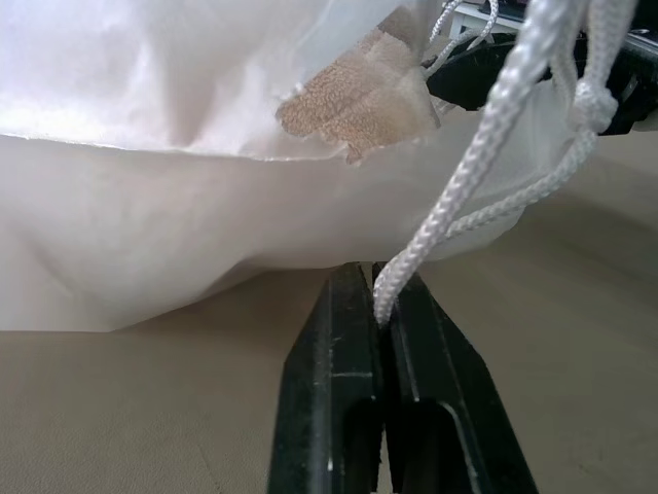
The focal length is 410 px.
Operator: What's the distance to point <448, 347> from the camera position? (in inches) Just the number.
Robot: 2.5
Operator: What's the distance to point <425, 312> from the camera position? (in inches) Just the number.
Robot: 2.7
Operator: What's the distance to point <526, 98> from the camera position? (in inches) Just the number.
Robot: 2.5
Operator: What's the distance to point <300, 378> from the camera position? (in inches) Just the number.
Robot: 2.4
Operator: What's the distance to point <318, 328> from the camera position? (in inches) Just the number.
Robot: 2.7
